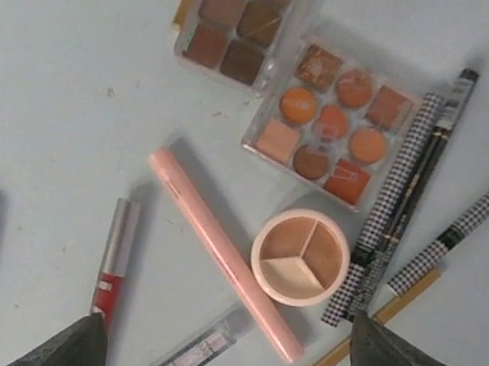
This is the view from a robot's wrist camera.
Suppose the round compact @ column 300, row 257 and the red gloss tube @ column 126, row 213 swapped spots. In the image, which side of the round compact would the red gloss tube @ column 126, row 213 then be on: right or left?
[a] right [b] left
[a]
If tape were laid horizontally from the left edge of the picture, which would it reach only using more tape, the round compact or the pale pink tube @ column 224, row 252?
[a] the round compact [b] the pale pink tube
[a]
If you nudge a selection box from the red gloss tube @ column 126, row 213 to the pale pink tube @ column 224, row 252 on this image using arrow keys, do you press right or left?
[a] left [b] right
[b]
